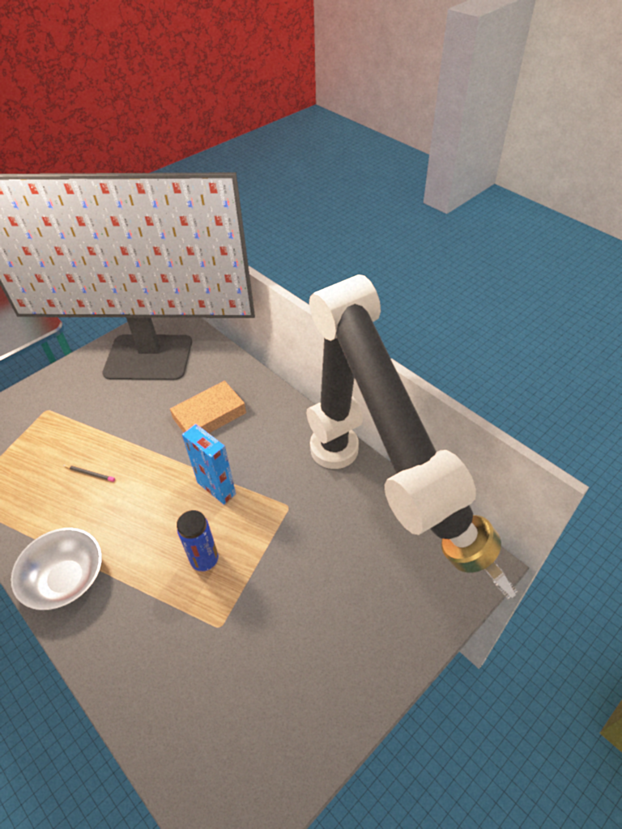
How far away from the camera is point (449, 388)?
248.0 centimetres

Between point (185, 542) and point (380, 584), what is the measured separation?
0.39m

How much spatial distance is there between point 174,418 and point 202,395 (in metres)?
0.09

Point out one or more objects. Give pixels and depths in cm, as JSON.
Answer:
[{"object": "pencil", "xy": [91, 473], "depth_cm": 136.0}]

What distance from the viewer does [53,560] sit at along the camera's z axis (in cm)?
122.6

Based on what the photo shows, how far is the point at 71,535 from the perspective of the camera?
123.3 cm

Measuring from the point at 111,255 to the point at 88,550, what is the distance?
66.2cm

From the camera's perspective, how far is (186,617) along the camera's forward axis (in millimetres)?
1146

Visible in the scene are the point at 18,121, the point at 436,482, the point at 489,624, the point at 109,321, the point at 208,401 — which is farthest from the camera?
the point at 18,121

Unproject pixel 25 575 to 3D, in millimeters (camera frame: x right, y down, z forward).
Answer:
(-573, 323, 1189)

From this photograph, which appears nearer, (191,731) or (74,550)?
(191,731)

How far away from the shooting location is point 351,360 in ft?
3.11

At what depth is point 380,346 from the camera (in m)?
0.94

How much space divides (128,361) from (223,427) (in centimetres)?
35.9

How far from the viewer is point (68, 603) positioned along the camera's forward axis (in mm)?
1122

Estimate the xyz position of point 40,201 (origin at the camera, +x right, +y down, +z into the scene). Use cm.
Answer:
(-57.7, -45.5, 126.1)

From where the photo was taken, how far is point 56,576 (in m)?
1.21

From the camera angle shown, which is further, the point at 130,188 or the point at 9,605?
the point at 9,605
